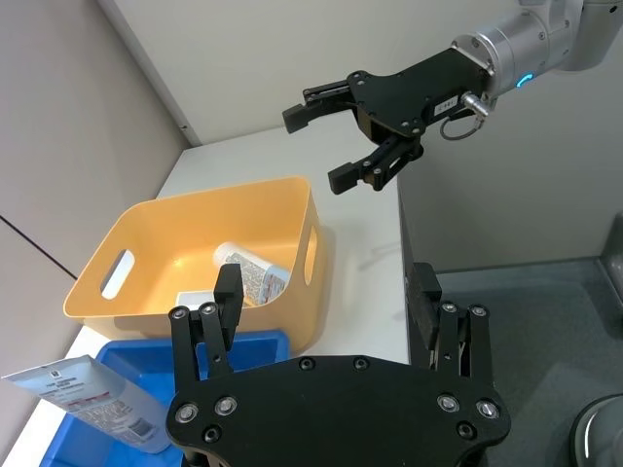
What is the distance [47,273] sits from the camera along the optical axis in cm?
60.8

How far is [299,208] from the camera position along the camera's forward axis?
0.557 m

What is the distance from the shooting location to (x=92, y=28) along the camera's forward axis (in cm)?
73.3

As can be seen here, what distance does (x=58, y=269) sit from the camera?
63.1 cm

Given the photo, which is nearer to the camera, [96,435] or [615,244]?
[96,435]

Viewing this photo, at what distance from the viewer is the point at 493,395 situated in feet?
0.348

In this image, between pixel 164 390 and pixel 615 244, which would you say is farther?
pixel 615 244

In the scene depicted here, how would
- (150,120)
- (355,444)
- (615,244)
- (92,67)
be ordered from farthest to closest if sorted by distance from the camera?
(615,244), (150,120), (92,67), (355,444)

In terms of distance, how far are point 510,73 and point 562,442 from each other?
99.7cm

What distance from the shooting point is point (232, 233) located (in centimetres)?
59.3

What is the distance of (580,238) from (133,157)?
1.224 meters

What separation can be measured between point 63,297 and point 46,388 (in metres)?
0.375

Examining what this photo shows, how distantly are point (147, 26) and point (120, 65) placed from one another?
104 millimetres

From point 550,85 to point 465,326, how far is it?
0.850 meters

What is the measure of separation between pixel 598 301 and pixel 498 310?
0.940ft

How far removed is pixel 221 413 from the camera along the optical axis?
0.104m

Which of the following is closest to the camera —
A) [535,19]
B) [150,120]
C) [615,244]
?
[535,19]

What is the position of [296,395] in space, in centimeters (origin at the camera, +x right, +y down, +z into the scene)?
(-0.4, 4.6, 10.8)

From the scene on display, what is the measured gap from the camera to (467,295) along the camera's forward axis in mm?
1279

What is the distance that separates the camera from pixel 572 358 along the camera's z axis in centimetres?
105.2

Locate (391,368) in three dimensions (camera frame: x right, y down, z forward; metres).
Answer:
(0.024, 0.040, 0.115)

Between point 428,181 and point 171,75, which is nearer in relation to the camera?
point 171,75

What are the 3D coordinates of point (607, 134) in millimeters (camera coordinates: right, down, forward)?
(678, -228, 864)
